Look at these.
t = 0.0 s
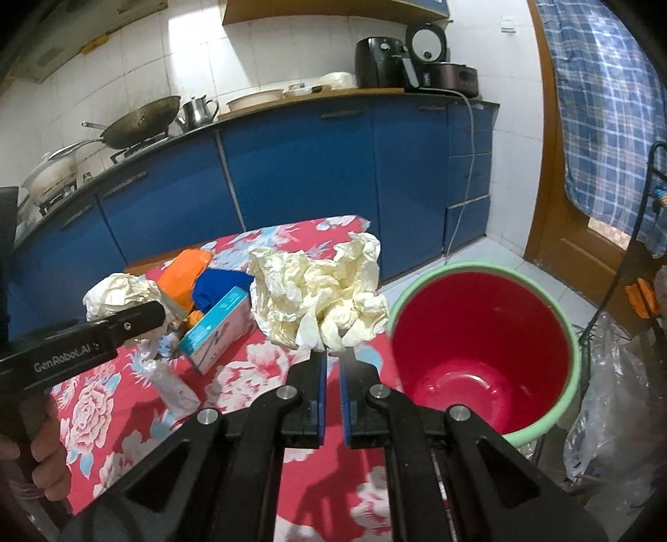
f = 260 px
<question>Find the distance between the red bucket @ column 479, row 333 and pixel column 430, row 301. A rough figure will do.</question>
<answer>Around 133 mm</answer>
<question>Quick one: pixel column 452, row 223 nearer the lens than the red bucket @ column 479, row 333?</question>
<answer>No</answer>
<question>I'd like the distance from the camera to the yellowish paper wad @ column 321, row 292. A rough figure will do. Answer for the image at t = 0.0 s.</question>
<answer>Around 101 mm</answer>
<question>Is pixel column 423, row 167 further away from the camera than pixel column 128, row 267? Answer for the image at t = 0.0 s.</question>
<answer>Yes</answer>
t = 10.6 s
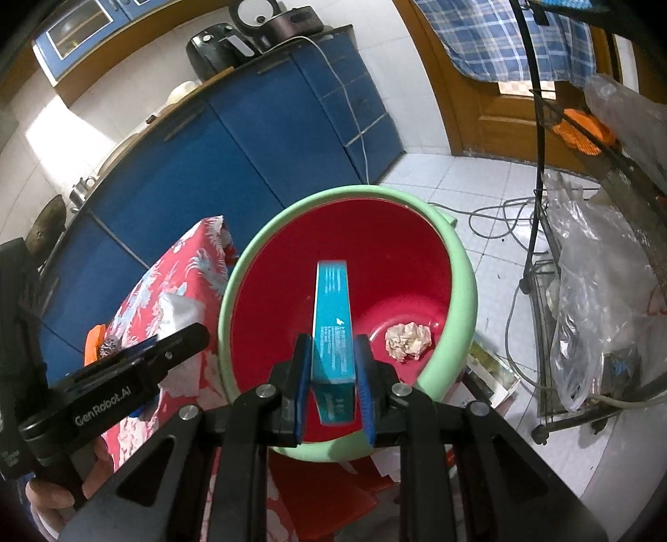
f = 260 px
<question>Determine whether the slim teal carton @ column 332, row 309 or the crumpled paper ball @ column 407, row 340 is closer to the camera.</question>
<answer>The slim teal carton</answer>
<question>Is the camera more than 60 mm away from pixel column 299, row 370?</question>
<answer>Yes</answer>
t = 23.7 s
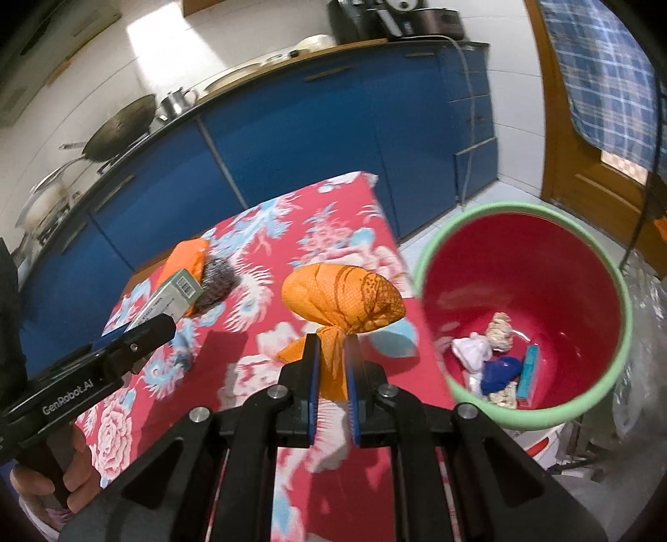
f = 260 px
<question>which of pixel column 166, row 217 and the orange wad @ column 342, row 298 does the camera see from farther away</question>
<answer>Pixel column 166, row 217</answer>
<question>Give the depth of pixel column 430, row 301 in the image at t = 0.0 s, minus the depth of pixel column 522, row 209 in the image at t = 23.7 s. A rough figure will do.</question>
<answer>103 mm</answer>
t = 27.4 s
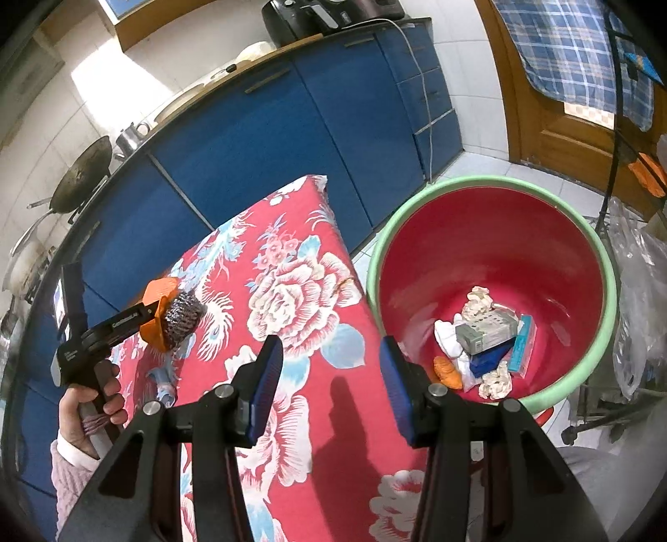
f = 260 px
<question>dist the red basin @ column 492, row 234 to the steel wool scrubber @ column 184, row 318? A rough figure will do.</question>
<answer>Around 401 mm</answer>
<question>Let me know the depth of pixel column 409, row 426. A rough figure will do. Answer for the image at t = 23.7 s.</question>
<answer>Around 62 mm</answer>
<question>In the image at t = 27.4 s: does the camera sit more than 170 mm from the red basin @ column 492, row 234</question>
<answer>Yes</answer>
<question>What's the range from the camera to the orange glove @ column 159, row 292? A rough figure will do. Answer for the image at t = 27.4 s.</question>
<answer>Around 279 mm</answer>
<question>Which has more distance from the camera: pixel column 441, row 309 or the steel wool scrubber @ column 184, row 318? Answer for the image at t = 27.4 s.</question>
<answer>Pixel column 441, row 309</answer>
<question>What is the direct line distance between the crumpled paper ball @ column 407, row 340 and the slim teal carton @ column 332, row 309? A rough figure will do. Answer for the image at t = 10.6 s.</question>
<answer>Around 257 mm</answer>
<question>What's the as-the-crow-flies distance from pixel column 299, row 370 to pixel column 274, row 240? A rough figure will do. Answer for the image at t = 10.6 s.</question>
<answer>Around 218 mm</answer>
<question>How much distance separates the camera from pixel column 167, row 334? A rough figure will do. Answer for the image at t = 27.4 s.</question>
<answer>Around 258 mm</answer>
